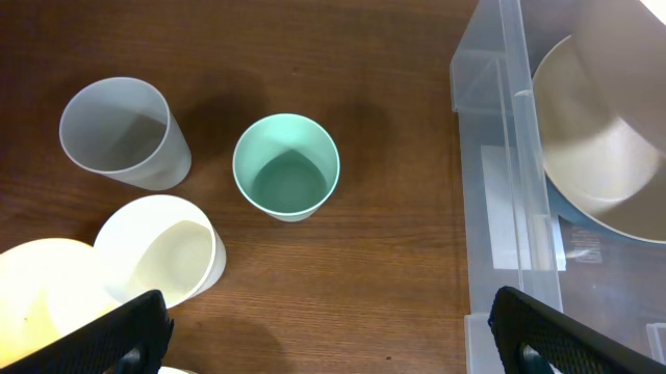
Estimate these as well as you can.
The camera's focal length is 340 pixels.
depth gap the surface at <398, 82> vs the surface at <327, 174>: 7.1 centimeters
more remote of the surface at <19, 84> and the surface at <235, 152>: The surface at <19, 84>
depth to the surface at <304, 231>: 31.5 centimeters
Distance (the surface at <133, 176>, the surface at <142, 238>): 5.1 centimeters
